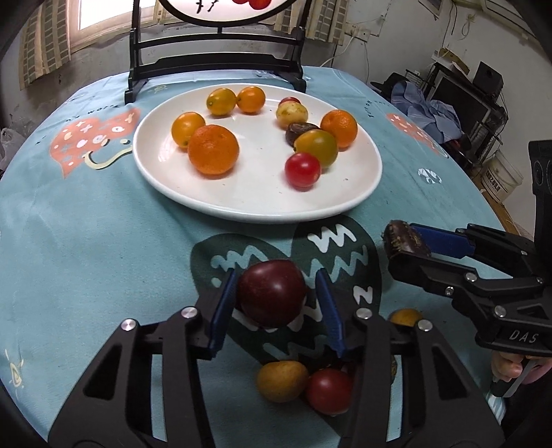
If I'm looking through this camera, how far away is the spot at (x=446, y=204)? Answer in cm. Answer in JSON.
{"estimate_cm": 22.4}

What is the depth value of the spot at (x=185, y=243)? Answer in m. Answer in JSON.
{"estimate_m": 0.138}

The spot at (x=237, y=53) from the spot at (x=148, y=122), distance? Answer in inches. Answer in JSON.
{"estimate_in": 11.6}

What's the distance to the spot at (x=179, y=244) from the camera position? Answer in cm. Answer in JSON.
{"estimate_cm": 13.6}

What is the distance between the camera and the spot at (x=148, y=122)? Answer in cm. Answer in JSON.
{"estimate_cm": 17.7}

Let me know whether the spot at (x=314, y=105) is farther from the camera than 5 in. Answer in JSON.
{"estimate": true}

